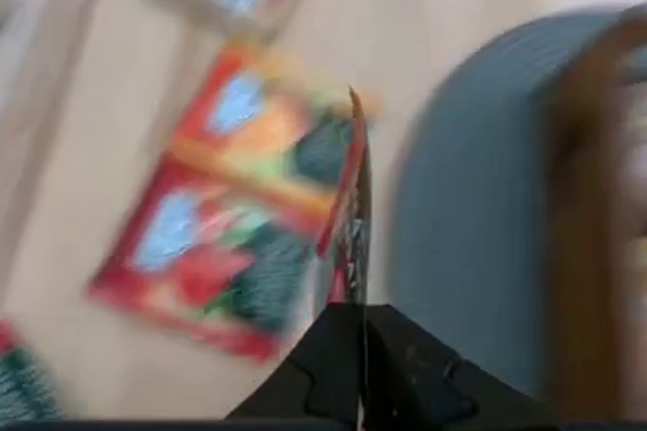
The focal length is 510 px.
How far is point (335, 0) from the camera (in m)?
0.264
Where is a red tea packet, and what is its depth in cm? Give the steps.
Location: (204, 269)
Edge pixels: (126, 225), (300, 300)
Size in pixels = √((300 - 126)² + (300 - 225)²) = 189 px
Physical size ≈ 7.4 cm
Distance from the camera = focal length · physical size / size in pixels = 510 · 7.4 / 189 = 20.0 cm
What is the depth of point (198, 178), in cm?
21.1
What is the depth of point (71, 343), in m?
0.181
